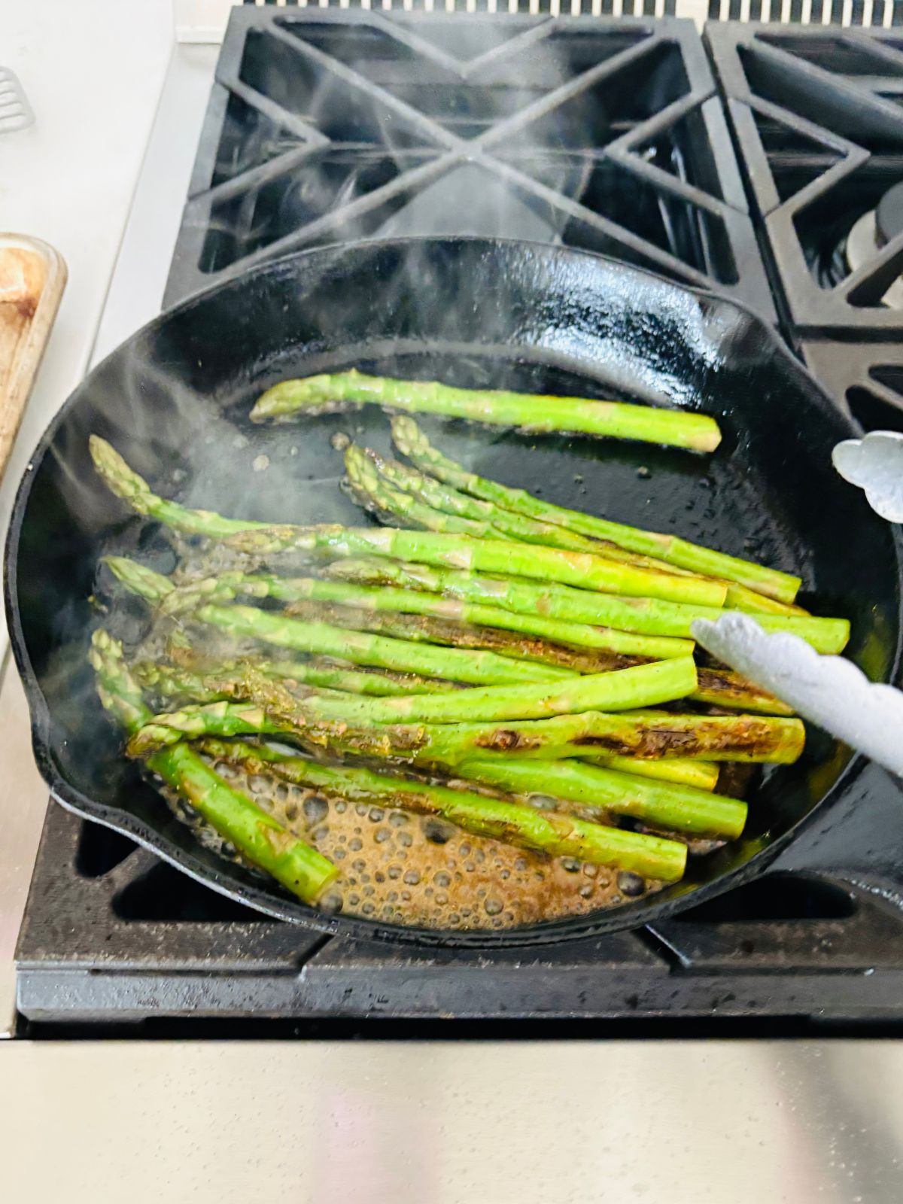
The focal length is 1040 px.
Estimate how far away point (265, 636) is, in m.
0.38
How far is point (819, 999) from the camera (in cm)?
32.4
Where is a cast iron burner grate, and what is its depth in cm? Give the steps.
Position in the image: (465, 142)
Edge pixels: (205, 132), (730, 152)
Apparent size = √((730 - 205)² + (152 - 132)²) = 525 px
Real size ≈ 26.3 cm
Depth = focal length · real size / apparent size = 1040 · 26.3 / 525 = 52.1 cm
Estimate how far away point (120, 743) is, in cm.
37.5
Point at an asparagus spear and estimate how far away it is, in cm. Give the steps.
Position in the image: (481, 737)
Edge pixels: (144, 728), (798, 742)
Apparent size = √((798 - 144)² + (742 - 728)²) = 654 px
Real size ≈ 22.8 cm
Depth = focal length · real size / apparent size = 1040 · 22.8 / 654 = 36.3 cm
